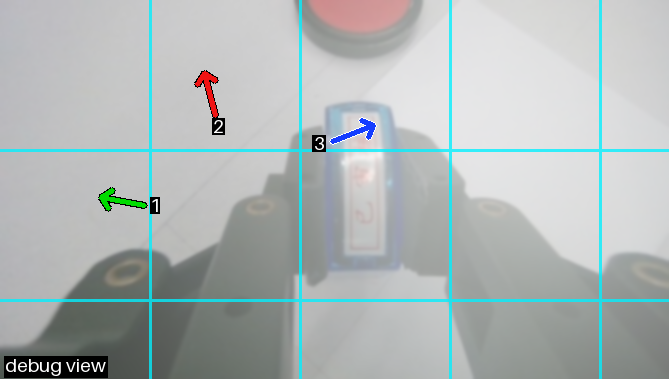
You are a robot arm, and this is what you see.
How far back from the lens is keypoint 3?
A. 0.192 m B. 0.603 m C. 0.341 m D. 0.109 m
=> D. 0.109 m
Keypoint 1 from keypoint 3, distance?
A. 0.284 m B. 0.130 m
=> B. 0.130 m
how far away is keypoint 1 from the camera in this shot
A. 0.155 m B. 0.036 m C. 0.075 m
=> A. 0.155 m
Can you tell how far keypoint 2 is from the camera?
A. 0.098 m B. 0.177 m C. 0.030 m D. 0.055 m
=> B. 0.177 m
